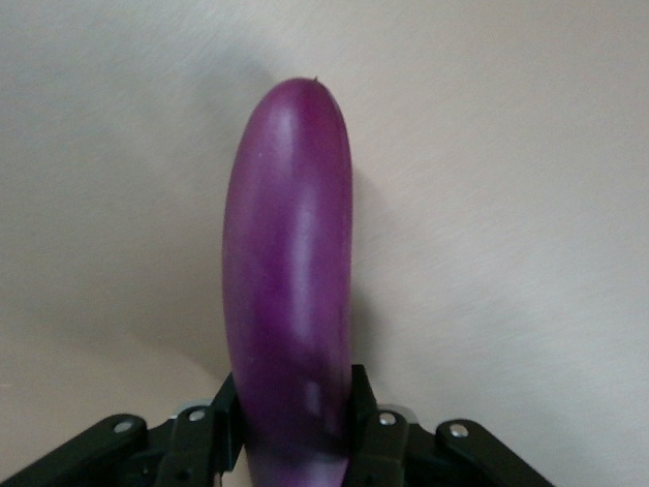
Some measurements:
> Compute the depth of the spot at (225, 182) in camera coordinates. (in inches) No need to be exact.
6 inches.
> Between the long purple eggplant seen at (289, 255) and the spot at (151, 248), how far is it, in inches? No need to be exact.
3 inches.
> How far does the camera sit from the long purple eggplant seen at (289, 255), in inches? No need to be exact.
4 inches.
> distance from camera to the spot at (522, 187), in inches? No need to be exact.
6 inches.
> Find the real distance, not the image one, between the spot at (522, 187) and the spot at (225, 182). (in inches) No need to be exact.
5 inches.
> Measure how far the spot at (499, 315) and the spot at (325, 150) are from each other. (in inches) No need to be exact.
4 inches.
> What's the depth of the spot at (499, 315) in this frame, in inches? No need to be exact.
6 inches.
